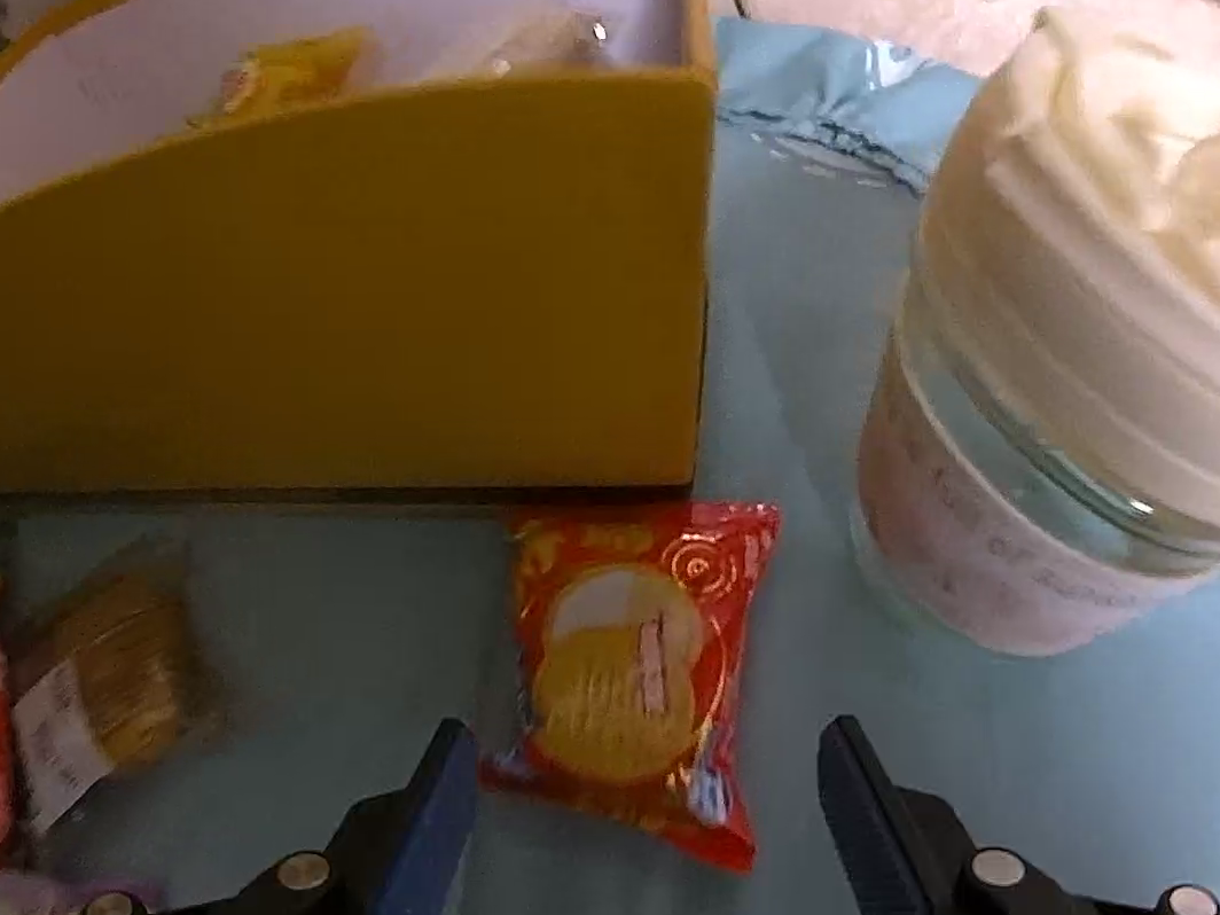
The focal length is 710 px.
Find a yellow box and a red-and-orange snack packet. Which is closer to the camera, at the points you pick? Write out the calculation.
Yellow box: pixel (453, 282), depth: about 10.1 cm
Red-and-orange snack packet: pixel (632, 608), depth: about 13.7 cm
Comparison: 10.1 < 13.7
Answer: yellow box
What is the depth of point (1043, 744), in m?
0.146
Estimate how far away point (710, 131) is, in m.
0.076
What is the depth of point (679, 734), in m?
0.127
